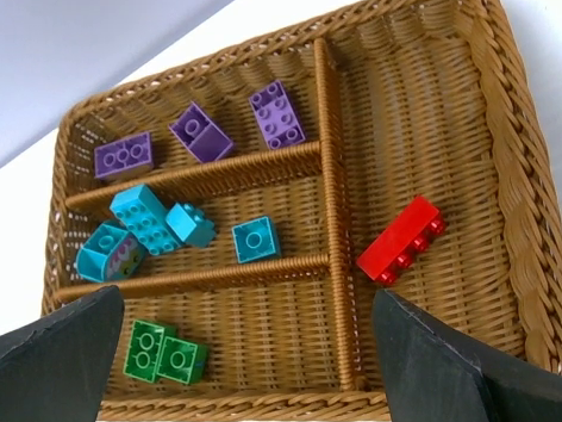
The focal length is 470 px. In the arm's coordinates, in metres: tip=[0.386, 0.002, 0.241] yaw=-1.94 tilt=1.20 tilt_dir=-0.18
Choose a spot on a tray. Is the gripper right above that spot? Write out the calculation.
Tray: at (538, 258)
Going straight down, the gripper lands at: (393, 342)
Gap right in the image ≈ 0.096 m
Gap up in the image ≈ 0.041 m
Image right, in the arm's axes = (cos(yaw), sin(yaw)) = (cos(-1.94), sin(-1.94)) = (-0.361, -0.933)
Image up, in the arm's axes = (-sin(yaw), cos(yaw)) = (0.933, -0.361)
Move = gap right * image right + gap up * image up = 0.096 * (-0.361, -0.933) + 0.041 * (0.933, -0.361) = (0.004, -0.104) m
New position = tip + move = (0.386, 0.002) + (0.004, -0.104) = (0.390, -0.102) m
Distance to move = sqrt(0.004^2 + (-0.104)^2) = 0.104 m
Lined up (within 0.02 m)? 0.104 >= 0.02, so no
